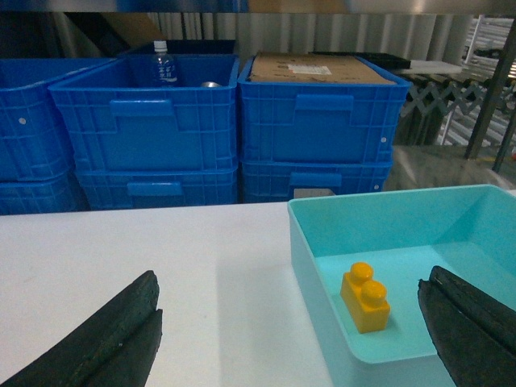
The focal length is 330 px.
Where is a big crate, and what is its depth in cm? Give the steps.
Location: (127, 124)
Opposite edges: (62, 113), (235, 113)
Size in the image = 235 − 62 = 173 px
True size ≈ 29.6 cm
Depth = focal length × true size ÷ size in the image = 330 × 29.6 ÷ 173 = 56.5 cm
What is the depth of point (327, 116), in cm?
62.1
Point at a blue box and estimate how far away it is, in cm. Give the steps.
Location: (269, 181)
Opposite edges: (243, 182), (383, 182)
Size in the image = 383 − 243 = 140 px
True size ≈ 29.7 cm
Depth = focal length × true size ÷ size in the image = 330 × 29.7 ÷ 140 = 70.0 cm
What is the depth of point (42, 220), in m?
0.57
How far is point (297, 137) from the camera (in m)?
0.64
